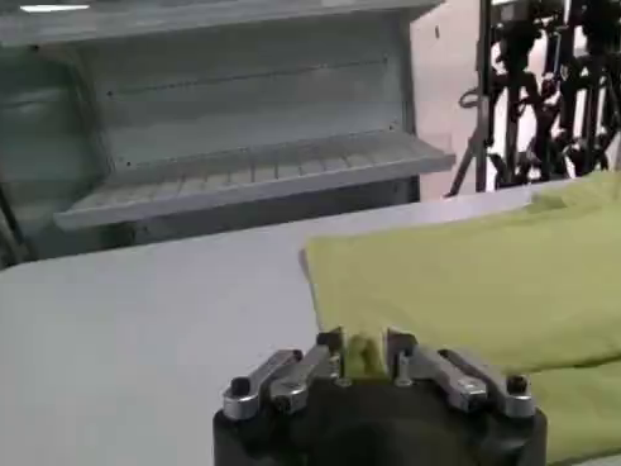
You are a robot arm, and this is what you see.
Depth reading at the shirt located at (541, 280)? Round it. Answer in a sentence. I'd estimate 33cm.
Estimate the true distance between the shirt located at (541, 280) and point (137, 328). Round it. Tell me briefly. approx 33cm
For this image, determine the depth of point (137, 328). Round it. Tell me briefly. Estimated at 35cm.
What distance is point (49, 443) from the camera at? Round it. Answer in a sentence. The depth is 25cm.
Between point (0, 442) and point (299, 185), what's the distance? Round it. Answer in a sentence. My estimate is 76cm.
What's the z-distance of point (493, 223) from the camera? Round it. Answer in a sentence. It's roughly 44cm from the lens.
